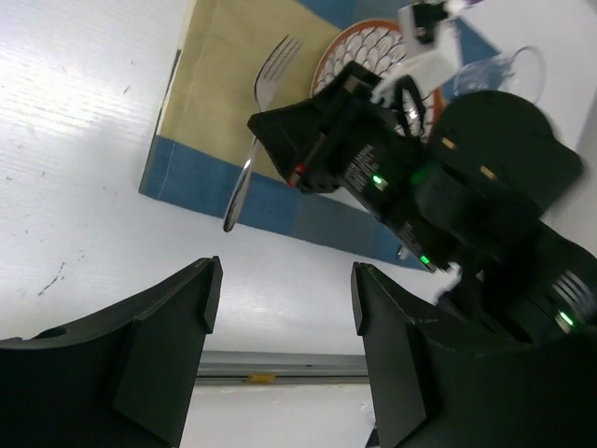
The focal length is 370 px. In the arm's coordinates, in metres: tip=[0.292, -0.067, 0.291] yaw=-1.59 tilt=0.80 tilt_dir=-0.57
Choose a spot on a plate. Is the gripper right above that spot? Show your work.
Plate: pixel (371, 42)
Going straight down, the gripper lands at: (169, 190)
Offset right in the image ≈ 0.243 m
Offset up in the image ≈ 0.170 m
Image right, in the arm's axes = (cos(yaw), sin(yaw)) = (cos(-1.59), sin(-1.59)) = (-0.019, -1.000)
Image up, in the arm's axes = (-sin(yaw), cos(yaw)) = (1.000, -0.019)
Move = offset right × image right + offset up × image up = 0.243 × (-0.019, -1.000) + 0.170 × (1.000, -0.019) = (0.165, -0.246) m
Goal = tip + move = (0.292, -0.067) + (0.165, -0.246) = (0.457, -0.313) m
Distance to move = √(0.165² + (-0.246)²) = 0.296 m
Lined up (within 0.02 m)? 0.296 ≥ 0.02, so no
